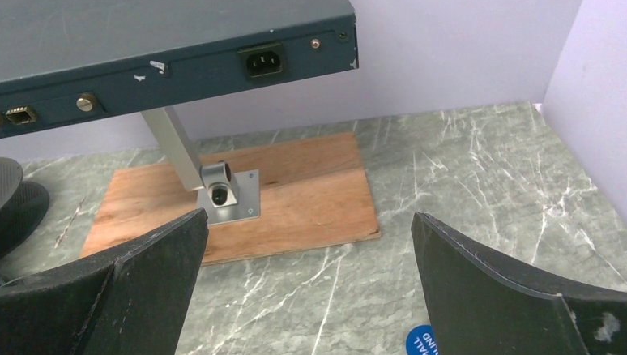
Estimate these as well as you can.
Along the camera's viewing axis, pixel (95, 102) is 25.7 centimeters out.
The distance from the camera to pixel (249, 245) comes out to 49.7 centimeters.
From the viewpoint of this photo, the blue disc at pixel (424, 347) is 38.4 centimeters away.
Pixel (187, 71) and the blue disc at pixel (424, 347) are 36.2 centimeters apart.
The distance of pixel (22, 271) from pixel (478, 200) is about 68.9 centimeters.
Straight-line distance, pixel (95, 102) to pixel (380, 48): 44.7 centimeters.
The estimated distance from pixel (249, 245) to pixel (201, 304) is 9.7 centimeters.
